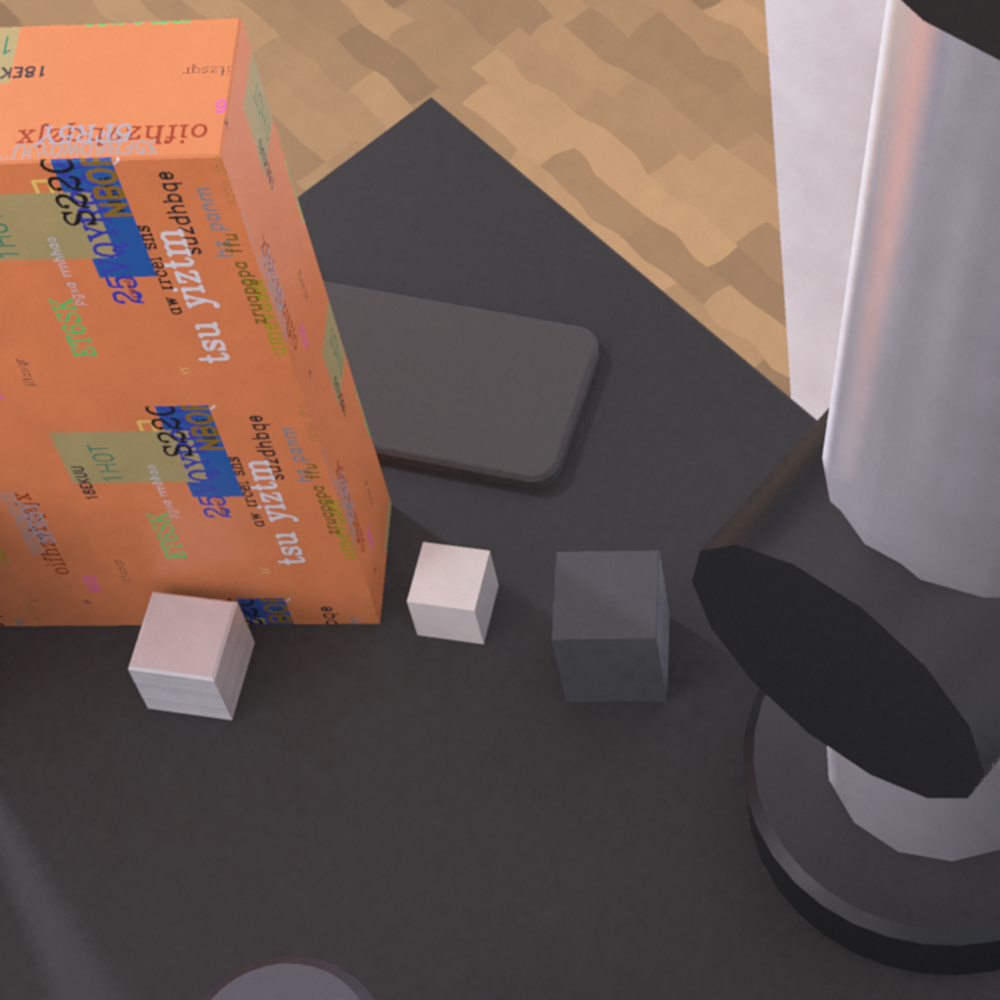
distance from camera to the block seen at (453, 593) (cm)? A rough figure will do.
Roughly 102 cm
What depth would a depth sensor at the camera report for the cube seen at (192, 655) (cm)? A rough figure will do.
Roughly 101 cm
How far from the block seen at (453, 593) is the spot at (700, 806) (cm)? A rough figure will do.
Roughly 12 cm
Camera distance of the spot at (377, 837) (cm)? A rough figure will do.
Roughly 100 cm
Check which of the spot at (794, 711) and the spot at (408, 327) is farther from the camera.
The spot at (408, 327)
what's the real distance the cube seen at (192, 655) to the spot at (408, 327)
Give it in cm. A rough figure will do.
Roughly 18 cm
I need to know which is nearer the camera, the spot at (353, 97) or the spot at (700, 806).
The spot at (700, 806)
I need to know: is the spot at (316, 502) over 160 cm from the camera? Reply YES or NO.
NO
